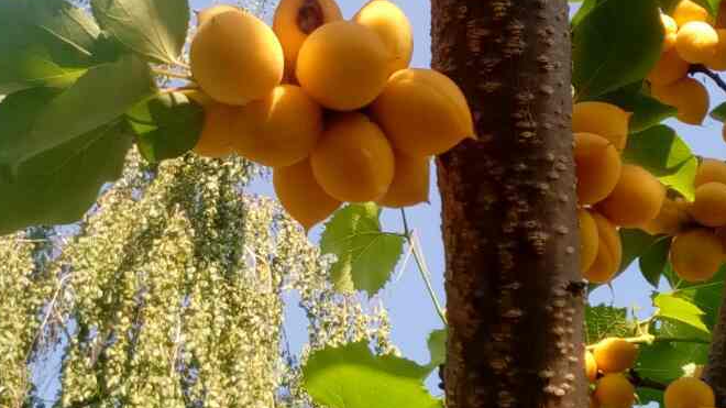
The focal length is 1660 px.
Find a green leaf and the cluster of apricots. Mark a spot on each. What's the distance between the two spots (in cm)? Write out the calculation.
Green leaf: at (36, 175), depth: about 59.3 cm
Cluster of apricots: at (323, 102), depth: about 58.0 cm
Difference across the image: about 10.7 cm
Depth difference = 59.3 - 58.0 = 1.3 cm
Straight-line distance = sqrt(difference across the image^2 + depth difference^2) = sqrt(10.7^2 + 1.3^2) = 10.8 cm
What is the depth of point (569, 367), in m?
0.603
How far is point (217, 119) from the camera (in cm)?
58.6
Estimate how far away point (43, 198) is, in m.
0.598
